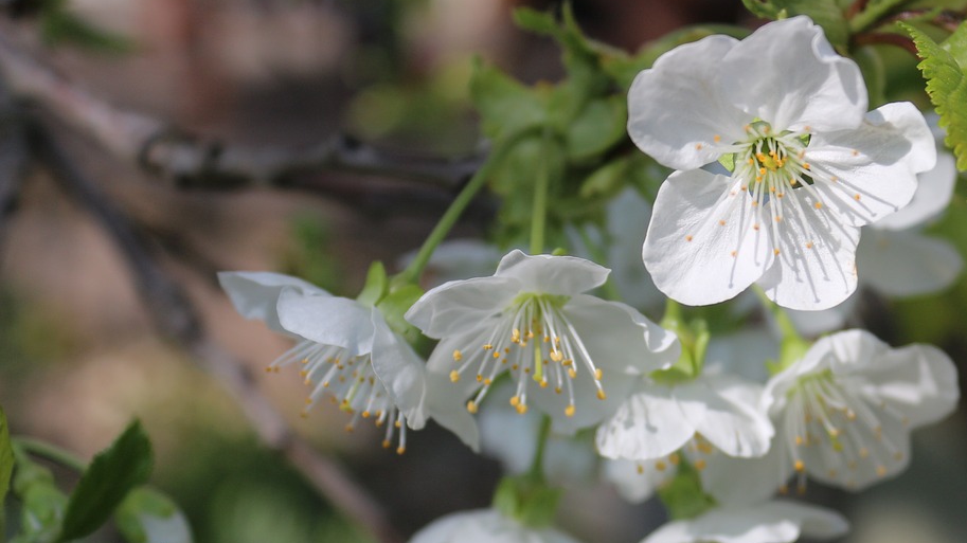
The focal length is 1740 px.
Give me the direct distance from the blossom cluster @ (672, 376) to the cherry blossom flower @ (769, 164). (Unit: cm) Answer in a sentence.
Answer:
I get 2.6 cm.
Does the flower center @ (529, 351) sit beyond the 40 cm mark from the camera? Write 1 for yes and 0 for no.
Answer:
0
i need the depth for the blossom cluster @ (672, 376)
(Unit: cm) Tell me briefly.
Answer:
About 18.7 cm.
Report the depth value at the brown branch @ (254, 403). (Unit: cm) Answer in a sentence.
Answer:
The depth is 23.4 cm.
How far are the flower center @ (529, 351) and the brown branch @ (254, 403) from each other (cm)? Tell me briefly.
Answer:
About 6.3 cm apart.
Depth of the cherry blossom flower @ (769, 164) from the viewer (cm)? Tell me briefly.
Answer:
Approximately 17.4 cm.
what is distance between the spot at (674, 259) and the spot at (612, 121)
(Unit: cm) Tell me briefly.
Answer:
Estimated: 2.0 cm.
